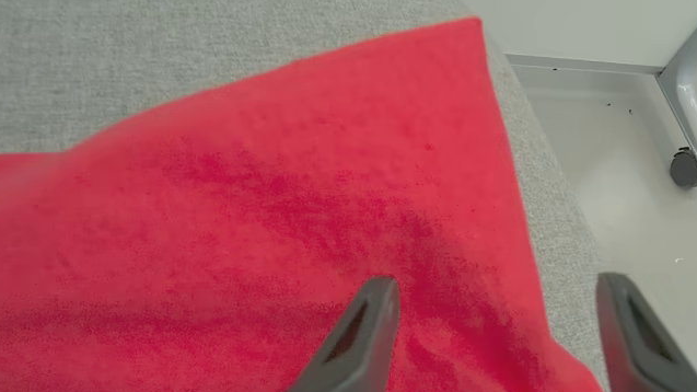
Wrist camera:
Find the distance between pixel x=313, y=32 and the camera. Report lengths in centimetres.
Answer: 29
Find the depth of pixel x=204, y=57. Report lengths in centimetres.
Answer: 26
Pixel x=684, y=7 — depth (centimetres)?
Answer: 71
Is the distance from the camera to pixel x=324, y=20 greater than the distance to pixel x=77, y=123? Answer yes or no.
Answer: Yes
